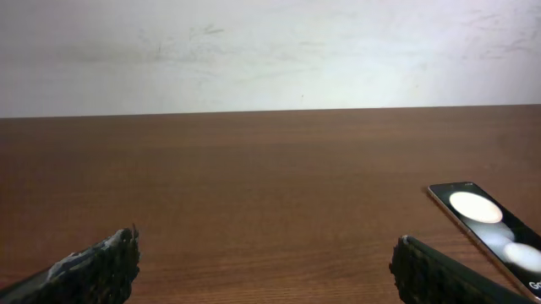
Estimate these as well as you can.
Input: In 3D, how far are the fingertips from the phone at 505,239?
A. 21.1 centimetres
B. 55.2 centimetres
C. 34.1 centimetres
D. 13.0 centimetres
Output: C.
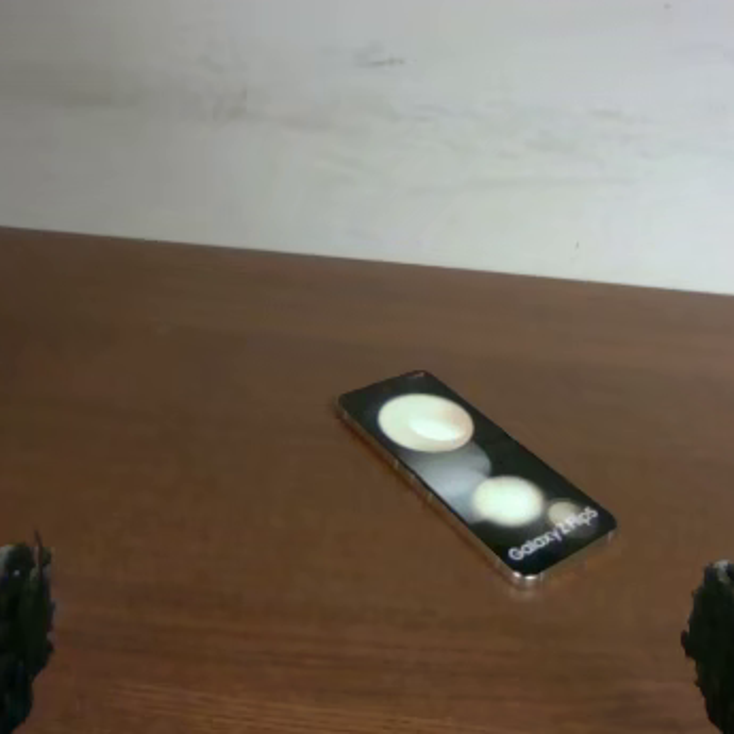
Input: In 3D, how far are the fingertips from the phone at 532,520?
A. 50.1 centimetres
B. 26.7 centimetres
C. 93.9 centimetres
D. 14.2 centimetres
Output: B.
